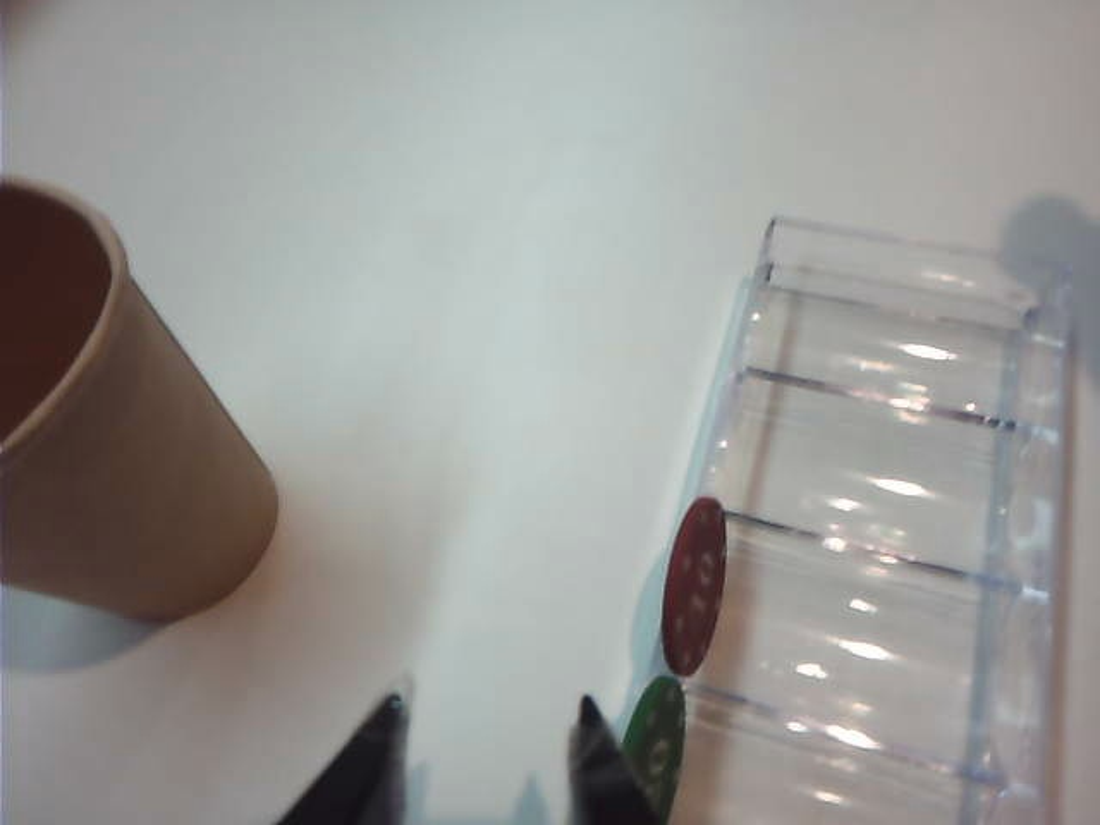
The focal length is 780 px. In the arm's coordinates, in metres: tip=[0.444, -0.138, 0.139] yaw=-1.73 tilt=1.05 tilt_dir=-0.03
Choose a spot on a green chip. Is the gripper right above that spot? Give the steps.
Green chip: pixel (653, 739)
Spot straight below the gripper: (609, 796)
Gap right in the picture ≈ 0.014 m
Gap up in the picture ≈ 0.007 m
Picture right, in the arm's axes = (cos(yaw), sin(yaw)) = (cos(-1.73), sin(-1.73)) = (-0.159, -0.987)
Picture up, in the arm's axes = (-sin(yaw), cos(yaw)) = (0.987, -0.159)
Move = gap right × picture right + gap up × picture up = 0.014 × (-0.159, -0.987) + 0.007 × (0.987, -0.159) = (0.005, -0.015) m
Target = tip + move = (0.444, -0.138) + (0.005, -0.015) = (0.449, -0.153) m
Distance to move = √(0.005² + (-0.015)²) = 0.016 m
Lined up (within 0.02 m)? 0.016 < 0.02, so yes
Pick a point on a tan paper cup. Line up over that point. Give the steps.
Tan paper cup: pixel (121, 464)
Spot straight below the gripper: (609, 796)
Gap right in the picture ≈ -0.074 m
Gap up in the picture ≈ 0.047 m
Picture right, in the arm's axes = (cos(yaw), sin(yaw)) = (cos(-1.73), sin(-1.73)) = (-0.159, -0.987)
Picture up, in the arm's axes = (-sin(yaw), cos(yaw)) = (0.987, -0.159)
Move = gap right × picture right + gap up × picture up = -0.074 × (-0.159, -0.987) + 0.047 × (0.987, -0.159) = (0.058, 0.066) m
Target = tip + move = (0.444, -0.138) + (0.058, 0.066) = (0.502, -0.072) m
Distance to move = √(0.058² + 0.066²) = 0.088 m
Lined up already (within 0.02 m)? 0.088 ≥ 0.02, so no
